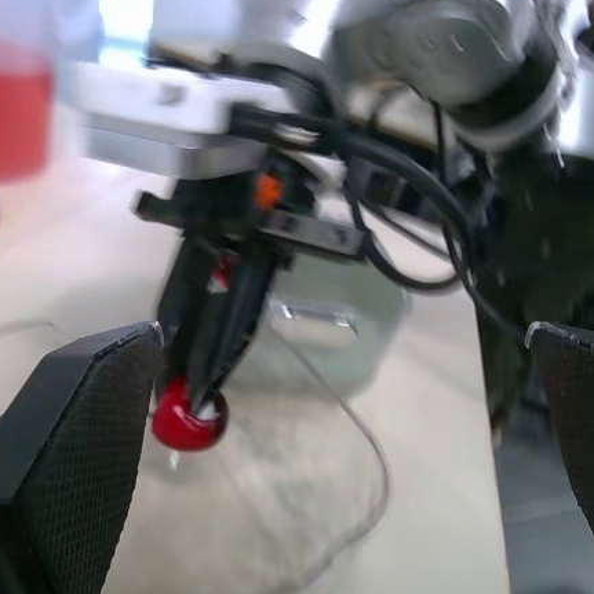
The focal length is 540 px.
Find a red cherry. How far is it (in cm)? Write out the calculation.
Position in the image: (178, 429)
Opposite edges: (158, 405), (223, 431)
Span in the image = sqrt((223 - 158)^2 + (431 - 405)^2) = 70 px
Real span ≈ 2.8 cm
Depth = focal length * real span / span in the image = 540 * 2.8 / 70 = 21.6 cm
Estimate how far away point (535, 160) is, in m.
0.30
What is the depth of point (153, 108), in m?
0.15
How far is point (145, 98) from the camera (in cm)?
15.5
